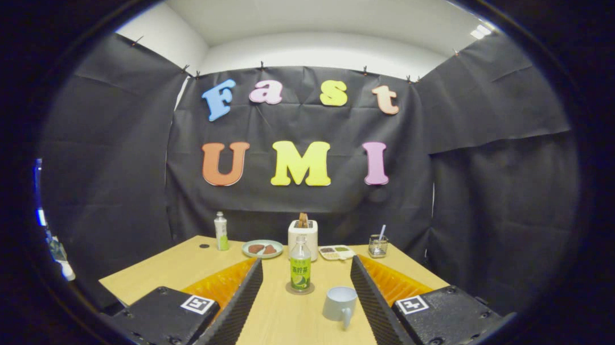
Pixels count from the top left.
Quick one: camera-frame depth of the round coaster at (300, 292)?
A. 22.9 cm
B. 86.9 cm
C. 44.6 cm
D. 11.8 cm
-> C
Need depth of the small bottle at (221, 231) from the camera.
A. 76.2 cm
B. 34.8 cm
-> A
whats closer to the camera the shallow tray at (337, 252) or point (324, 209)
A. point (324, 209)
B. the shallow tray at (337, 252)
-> B
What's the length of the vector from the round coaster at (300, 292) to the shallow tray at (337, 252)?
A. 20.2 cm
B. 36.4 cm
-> B
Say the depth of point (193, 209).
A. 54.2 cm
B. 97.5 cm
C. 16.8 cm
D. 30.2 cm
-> B
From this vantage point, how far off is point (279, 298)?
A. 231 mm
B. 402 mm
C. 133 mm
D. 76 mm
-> B
